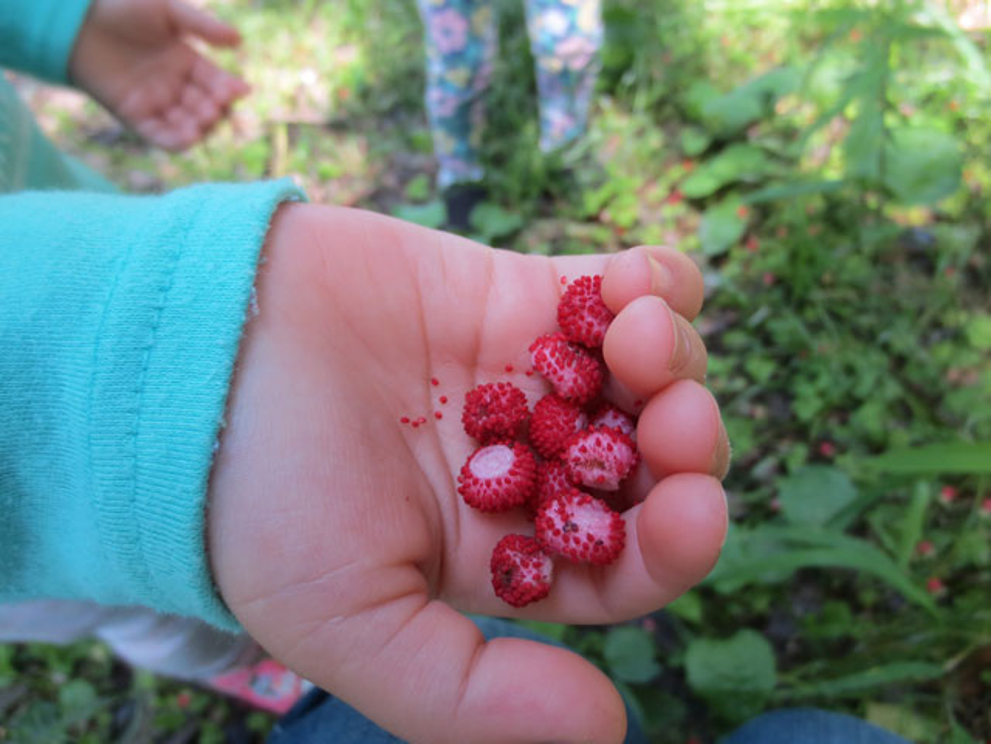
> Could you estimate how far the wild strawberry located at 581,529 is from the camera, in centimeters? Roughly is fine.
12 centimeters
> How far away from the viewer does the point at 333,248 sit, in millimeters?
137 millimeters
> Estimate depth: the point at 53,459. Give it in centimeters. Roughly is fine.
12 centimeters
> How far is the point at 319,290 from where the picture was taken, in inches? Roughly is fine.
5 inches
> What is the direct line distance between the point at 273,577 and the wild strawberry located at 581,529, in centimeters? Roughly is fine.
4 centimeters
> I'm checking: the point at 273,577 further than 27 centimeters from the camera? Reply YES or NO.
NO
